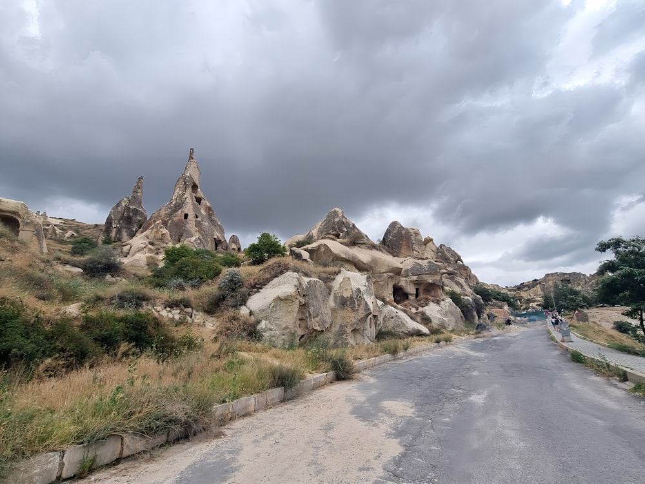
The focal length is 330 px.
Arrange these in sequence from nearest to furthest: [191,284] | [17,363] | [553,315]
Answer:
[17,363], [191,284], [553,315]

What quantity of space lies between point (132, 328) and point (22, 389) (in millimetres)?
3168

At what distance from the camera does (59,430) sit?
10.7 feet

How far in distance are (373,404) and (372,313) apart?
11.6 m

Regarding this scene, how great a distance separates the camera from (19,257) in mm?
11734

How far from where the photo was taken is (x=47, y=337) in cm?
556

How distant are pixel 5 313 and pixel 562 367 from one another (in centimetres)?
1416

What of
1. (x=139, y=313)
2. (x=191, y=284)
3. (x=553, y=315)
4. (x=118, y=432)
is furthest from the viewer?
(x=553, y=315)

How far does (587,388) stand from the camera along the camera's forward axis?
7.36 m

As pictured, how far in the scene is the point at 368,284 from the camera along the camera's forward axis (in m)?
18.7

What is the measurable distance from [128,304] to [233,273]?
405 cm

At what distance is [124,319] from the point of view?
24.0 feet

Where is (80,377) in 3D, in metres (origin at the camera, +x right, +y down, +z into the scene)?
(-3.40, 1.90, 4.65)

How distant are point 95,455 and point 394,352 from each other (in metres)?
11.7

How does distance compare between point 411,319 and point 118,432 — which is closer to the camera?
point 118,432

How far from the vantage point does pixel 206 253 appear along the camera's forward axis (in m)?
31.1

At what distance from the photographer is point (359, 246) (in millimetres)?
31250

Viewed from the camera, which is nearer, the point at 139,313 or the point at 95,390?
the point at 95,390

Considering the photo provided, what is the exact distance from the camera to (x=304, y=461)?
11.9ft

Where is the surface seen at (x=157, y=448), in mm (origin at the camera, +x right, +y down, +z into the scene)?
(-2010, 2511, 4012)

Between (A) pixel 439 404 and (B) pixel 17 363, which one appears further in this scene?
(A) pixel 439 404

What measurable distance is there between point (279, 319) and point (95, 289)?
6.42m

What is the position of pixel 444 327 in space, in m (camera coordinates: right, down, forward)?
(10.57, 7.43, 28.70)
